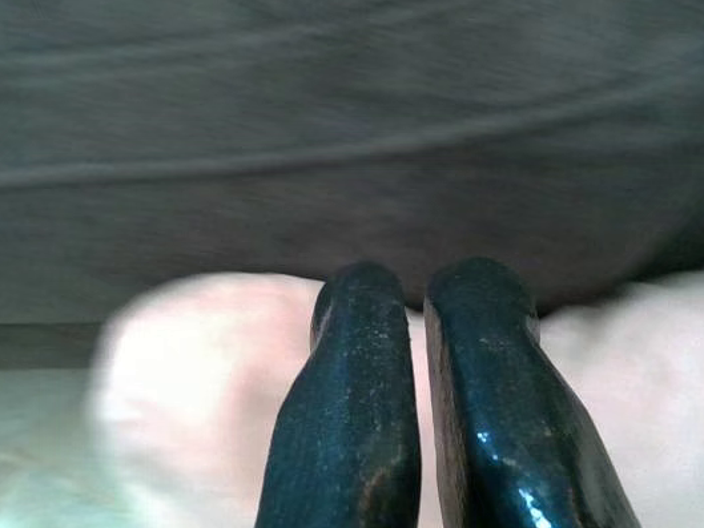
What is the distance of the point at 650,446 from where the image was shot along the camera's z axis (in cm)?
18.6

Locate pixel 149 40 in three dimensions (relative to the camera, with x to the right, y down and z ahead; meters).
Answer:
(-0.055, -0.061, 0.146)

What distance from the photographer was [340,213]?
0.182 m

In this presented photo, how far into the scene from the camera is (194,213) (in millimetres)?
180

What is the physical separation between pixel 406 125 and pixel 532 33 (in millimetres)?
42

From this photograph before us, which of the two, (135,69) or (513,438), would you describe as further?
(135,69)

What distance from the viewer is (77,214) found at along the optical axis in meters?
0.181

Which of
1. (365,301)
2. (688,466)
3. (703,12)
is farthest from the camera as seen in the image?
(688,466)

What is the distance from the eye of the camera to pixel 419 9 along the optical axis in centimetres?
14.1

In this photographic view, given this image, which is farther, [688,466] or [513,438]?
[688,466]

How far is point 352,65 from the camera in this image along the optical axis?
148mm

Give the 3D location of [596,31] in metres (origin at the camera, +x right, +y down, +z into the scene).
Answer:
(0.067, -0.064, 0.141)

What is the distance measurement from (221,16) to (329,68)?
31 mm

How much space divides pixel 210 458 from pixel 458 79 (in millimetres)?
136

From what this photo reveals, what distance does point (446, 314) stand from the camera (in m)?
0.076

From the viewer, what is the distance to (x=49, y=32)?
0.479ft

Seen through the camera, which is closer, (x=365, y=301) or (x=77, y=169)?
(x=365, y=301)

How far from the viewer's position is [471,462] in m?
0.058

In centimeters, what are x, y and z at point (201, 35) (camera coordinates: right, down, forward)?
(-4.1, -6.2, 14.5)

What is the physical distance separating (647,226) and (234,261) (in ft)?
0.513

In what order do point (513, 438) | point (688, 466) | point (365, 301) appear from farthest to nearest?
point (688, 466), point (365, 301), point (513, 438)

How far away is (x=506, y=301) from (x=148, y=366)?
135 millimetres

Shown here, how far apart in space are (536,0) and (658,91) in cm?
4.6
